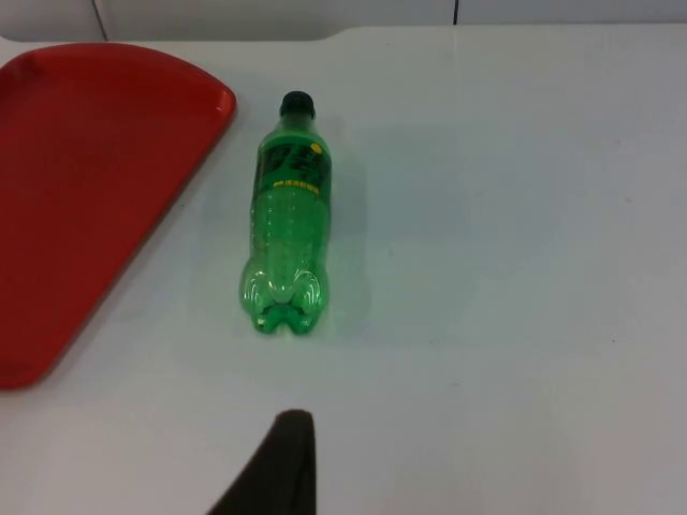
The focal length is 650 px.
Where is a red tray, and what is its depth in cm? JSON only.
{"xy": [108, 123], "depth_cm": 62.8}
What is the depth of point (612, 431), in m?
0.414
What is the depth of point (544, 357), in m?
0.451
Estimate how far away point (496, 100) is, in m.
0.638
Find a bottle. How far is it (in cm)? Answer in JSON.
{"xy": [284, 284], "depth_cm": 44.1}
